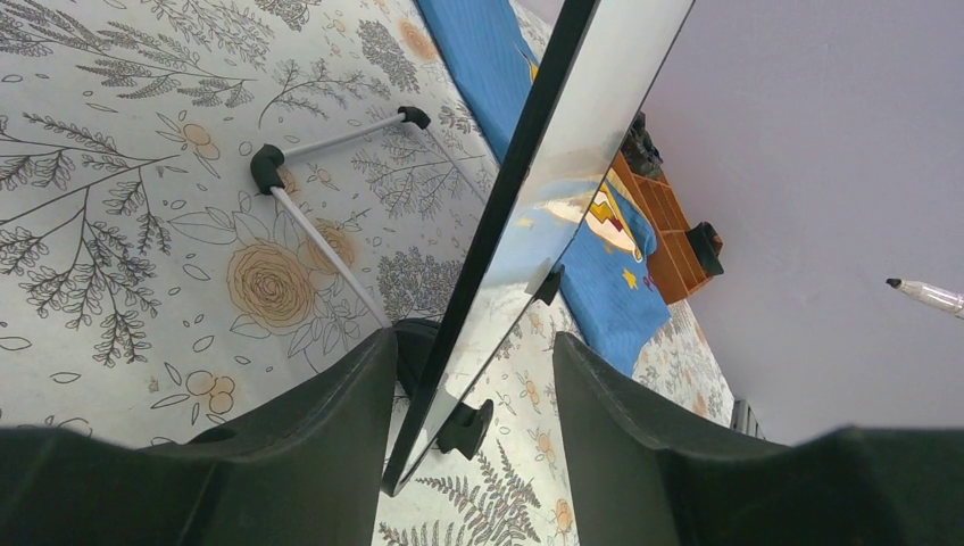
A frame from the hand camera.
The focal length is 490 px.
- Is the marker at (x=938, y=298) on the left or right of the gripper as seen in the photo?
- Right
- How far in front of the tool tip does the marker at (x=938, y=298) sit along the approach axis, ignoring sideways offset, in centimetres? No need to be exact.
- 4 centimetres
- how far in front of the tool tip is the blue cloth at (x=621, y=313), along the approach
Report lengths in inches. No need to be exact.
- 8 inches
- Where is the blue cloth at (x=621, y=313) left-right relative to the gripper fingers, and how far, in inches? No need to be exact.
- Right: 5 inches
